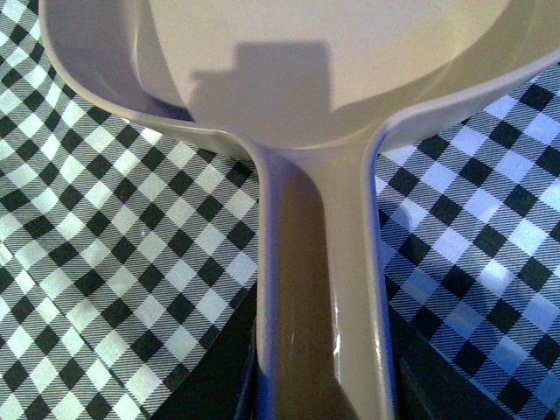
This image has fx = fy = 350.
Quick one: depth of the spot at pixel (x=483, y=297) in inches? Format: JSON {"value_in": 5.3}
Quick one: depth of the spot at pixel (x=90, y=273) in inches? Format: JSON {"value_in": 6.3}
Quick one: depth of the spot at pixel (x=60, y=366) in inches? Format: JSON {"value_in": 6.1}
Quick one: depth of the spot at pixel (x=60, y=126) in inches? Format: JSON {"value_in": 7.1}
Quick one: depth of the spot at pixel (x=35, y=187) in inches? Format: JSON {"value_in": 6.9}
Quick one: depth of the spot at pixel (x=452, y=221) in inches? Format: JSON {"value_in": 5.6}
